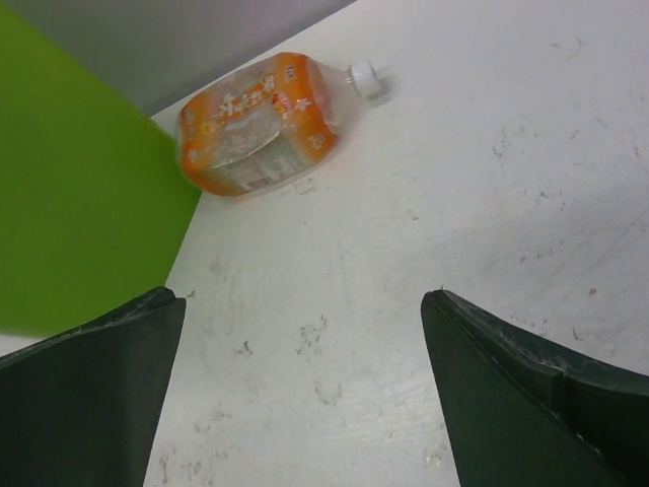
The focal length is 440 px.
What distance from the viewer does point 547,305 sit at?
0.286 m

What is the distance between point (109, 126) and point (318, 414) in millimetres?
305

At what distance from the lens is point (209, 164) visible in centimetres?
40.2

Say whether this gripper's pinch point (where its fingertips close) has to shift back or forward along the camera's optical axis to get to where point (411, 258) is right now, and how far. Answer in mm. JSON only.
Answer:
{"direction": "forward", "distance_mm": 194}

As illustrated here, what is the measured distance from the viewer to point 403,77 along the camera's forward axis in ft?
1.337

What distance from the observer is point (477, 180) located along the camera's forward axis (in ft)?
1.112

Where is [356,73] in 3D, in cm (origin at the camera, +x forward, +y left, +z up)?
(38.3, -2.7, 14.8)

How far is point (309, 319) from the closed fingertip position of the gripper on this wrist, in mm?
224

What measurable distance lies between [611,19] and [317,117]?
23.2cm

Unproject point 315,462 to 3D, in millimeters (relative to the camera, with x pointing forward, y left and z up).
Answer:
(324, 7, -161)

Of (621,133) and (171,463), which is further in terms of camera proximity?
(171,463)

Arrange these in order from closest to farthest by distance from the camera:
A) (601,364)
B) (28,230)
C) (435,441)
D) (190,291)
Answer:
(601,364)
(435,441)
(28,230)
(190,291)

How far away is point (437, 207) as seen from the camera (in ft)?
1.137

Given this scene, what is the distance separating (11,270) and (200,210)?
0.192 m

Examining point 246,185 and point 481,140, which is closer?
point 481,140

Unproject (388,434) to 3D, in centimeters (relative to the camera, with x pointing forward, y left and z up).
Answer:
(30.5, -4.4, -13.2)

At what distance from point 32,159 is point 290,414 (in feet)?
0.936

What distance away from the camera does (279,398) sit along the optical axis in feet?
1.169

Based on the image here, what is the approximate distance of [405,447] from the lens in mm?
298

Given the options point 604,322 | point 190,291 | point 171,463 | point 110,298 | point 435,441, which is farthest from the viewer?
point 190,291

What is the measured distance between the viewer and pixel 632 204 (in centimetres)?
28.2

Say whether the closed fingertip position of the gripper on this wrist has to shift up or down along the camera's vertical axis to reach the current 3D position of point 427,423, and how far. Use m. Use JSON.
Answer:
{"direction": "down", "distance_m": 0.102}

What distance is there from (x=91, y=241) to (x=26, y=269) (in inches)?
2.26

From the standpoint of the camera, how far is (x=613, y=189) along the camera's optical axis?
0.290 m

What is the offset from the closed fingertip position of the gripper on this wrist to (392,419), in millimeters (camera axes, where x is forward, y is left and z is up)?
(158, -55, -104)

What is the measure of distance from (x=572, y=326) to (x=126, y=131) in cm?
39.2

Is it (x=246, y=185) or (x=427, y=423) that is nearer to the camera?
(x=427, y=423)
